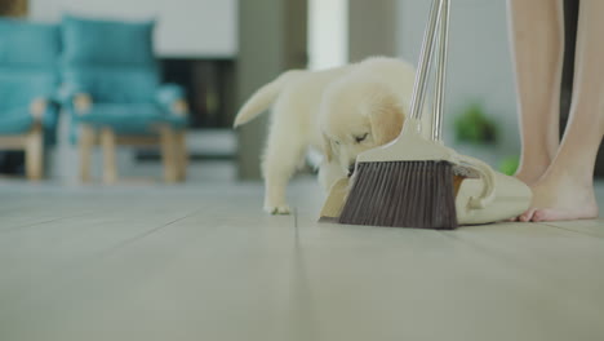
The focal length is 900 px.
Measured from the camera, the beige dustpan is 169 cm away.
